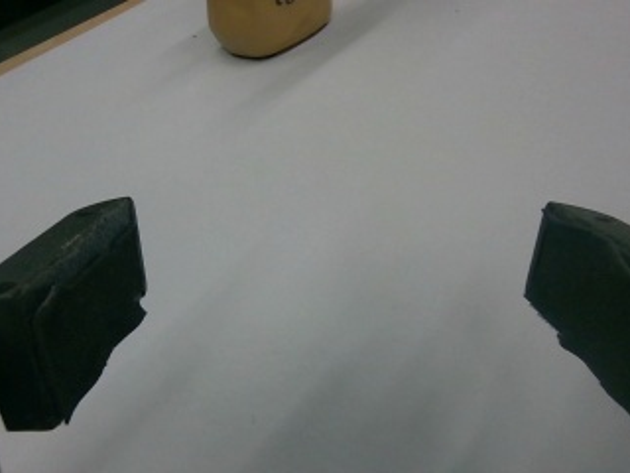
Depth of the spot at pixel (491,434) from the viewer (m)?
0.113
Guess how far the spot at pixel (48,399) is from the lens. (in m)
0.066
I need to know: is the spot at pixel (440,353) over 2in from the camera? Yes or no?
yes
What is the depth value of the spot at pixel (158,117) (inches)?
9.9
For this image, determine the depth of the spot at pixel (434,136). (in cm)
19.9
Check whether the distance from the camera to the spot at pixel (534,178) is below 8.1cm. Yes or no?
no
